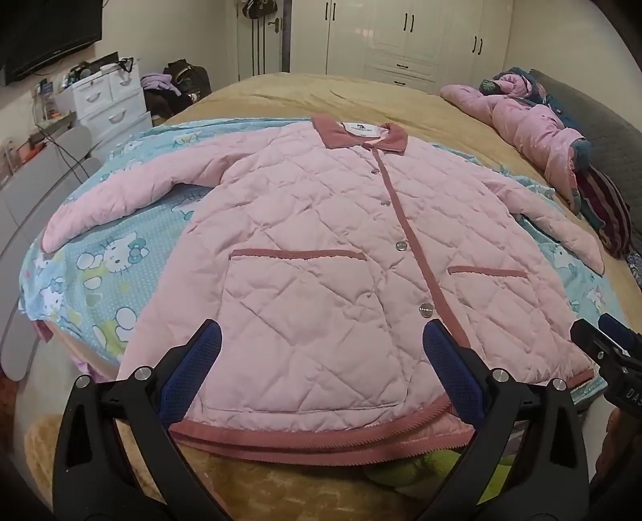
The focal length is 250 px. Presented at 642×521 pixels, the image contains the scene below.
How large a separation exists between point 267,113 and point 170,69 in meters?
1.848

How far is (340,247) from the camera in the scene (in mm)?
278

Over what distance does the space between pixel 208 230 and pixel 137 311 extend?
0.135m

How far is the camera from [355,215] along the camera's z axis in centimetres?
33.1

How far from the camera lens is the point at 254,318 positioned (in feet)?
0.662

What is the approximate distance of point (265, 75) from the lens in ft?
4.390

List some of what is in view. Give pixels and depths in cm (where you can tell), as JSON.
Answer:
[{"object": "tan bedspread", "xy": [321, 96], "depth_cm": 90.0}, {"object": "light blue cartoon-print sheet", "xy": [100, 257]}, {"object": "pink quilted jacket", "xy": [321, 225], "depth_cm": 30.7}]

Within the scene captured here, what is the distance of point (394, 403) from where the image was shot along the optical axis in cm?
14.6

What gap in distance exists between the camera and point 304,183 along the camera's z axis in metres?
0.379

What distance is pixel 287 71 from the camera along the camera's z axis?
7.256ft

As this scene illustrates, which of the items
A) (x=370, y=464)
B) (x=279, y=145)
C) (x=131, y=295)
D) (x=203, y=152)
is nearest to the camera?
(x=370, y=464)

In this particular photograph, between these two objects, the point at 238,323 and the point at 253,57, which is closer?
the point at 238,323

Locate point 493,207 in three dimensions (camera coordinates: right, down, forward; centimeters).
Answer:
(32.0, -8.9, 37.1)

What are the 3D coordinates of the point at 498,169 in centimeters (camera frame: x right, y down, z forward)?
(54.2, -26.2, 57.7)

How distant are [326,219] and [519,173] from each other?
78.6 centimetres

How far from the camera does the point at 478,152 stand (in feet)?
2.173

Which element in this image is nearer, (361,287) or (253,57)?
(361,287)

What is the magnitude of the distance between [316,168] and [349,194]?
9.1cm
